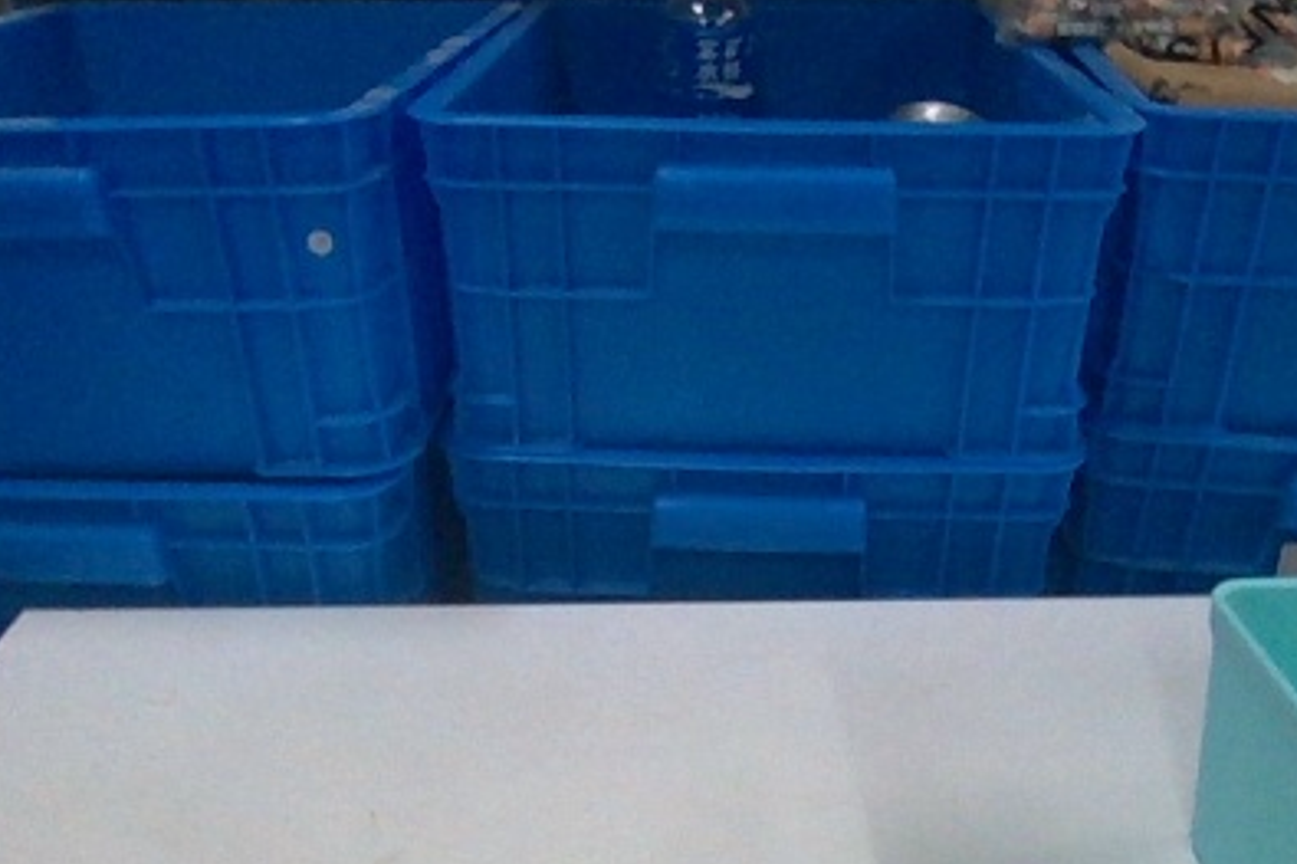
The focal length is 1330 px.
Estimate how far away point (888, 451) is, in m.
0.63
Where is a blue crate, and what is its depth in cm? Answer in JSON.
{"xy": [815, 280], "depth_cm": 58.4}
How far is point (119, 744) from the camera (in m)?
0.52
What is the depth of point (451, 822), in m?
0.48
